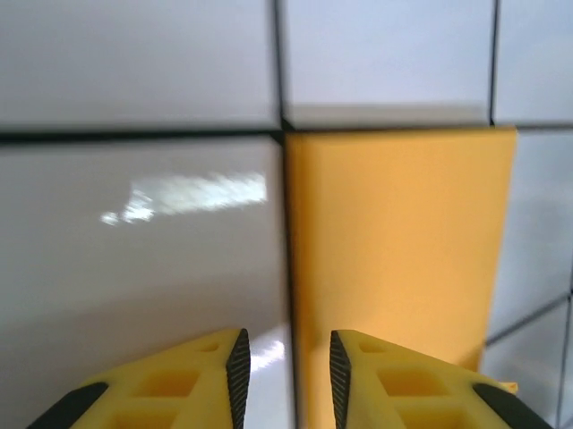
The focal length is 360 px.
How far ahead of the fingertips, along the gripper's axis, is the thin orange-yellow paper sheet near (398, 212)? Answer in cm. 3.7 cm in the pointing direction.
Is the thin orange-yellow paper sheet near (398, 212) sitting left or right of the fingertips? Easy: right.
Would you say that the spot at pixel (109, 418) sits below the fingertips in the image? Yes.
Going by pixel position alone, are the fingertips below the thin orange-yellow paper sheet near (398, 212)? Yes.
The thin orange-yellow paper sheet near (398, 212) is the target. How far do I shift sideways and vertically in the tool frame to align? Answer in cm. Shift 3.6 cm right and 2.2 cm up.
